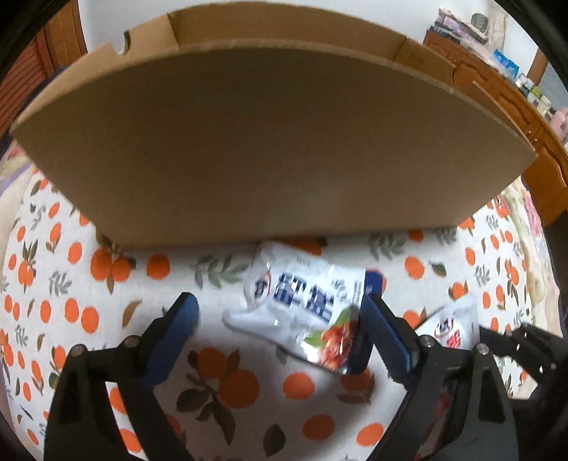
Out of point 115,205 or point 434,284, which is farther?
point 434,284

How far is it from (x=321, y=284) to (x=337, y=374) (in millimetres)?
61

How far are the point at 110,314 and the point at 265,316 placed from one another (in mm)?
111

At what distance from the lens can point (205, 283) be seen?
5.18 inches

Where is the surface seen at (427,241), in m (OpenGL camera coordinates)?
(0.129, -0.009, -0.167)

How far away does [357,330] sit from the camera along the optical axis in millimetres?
113

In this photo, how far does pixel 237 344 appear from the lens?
11.6 centimetres

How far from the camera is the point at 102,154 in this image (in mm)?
53

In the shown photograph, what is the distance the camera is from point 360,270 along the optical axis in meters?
0.138

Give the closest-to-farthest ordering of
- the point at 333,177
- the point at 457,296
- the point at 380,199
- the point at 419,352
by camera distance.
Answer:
the point at 419,352 < the point at 333,177 < the point at 380,199 < the point at 457,296

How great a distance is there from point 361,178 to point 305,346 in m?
0.090

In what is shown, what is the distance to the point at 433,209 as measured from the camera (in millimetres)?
130

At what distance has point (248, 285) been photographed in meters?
0.130

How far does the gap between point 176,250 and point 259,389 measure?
0.347 feet

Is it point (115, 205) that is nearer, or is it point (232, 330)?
point (115, 205)

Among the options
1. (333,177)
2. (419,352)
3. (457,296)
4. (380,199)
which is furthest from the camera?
(457,296)

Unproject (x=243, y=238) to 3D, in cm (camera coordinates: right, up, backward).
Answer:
(-2.5, -0.5, -13.5)

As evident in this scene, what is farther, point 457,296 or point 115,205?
point 457,296

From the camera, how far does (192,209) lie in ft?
0.314

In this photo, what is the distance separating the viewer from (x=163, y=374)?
0.214 feet

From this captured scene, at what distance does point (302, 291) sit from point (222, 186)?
7.0cm

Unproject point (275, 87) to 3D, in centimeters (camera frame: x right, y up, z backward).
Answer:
(-0.2, 3.6, -4.7)
